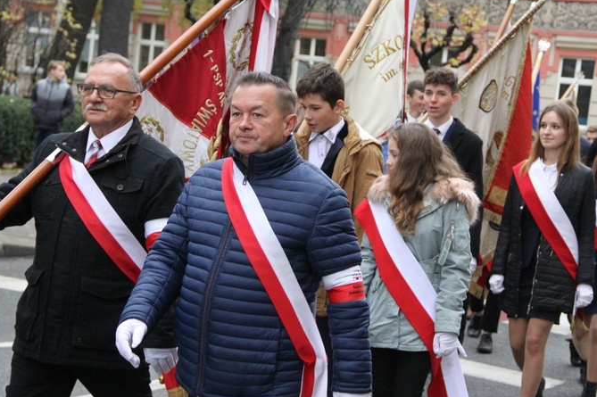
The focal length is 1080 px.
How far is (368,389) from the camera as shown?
3571mm

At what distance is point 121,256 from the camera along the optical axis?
12.9ft

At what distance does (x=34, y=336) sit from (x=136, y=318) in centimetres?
64

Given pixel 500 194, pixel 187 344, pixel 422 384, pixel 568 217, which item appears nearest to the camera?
pixel 187 344

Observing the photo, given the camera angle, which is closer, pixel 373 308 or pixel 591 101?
pixel 373 308

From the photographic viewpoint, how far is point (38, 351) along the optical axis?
3.90m

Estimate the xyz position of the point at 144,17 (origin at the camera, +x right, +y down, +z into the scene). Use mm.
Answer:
(-5072, -5952, 35439)

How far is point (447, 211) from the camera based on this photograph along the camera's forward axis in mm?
4852

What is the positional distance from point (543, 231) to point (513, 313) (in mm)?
502

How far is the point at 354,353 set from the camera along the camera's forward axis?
3.53 meters

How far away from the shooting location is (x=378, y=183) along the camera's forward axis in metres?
5.07

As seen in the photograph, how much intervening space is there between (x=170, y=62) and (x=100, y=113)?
125 cm

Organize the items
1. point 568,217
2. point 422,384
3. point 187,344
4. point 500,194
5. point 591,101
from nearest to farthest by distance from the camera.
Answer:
point 187,344, point 422,384, point 568,217, point 500,194, point 591,101

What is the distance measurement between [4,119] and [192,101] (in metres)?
13.8

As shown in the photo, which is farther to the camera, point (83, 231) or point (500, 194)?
point (500, 194)

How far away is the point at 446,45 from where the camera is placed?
83.1ft

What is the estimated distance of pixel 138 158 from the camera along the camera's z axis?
4005 mm

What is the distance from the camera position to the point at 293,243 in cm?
353

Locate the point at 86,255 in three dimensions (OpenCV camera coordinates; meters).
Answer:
(-0.77, 0.21, 3.92)

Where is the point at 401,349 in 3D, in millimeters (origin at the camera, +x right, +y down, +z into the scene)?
(455, 669, 4772)

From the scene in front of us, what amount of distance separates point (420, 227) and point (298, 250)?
1417 millimetres

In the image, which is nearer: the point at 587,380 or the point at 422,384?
the point at 422,384

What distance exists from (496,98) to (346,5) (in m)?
21.4
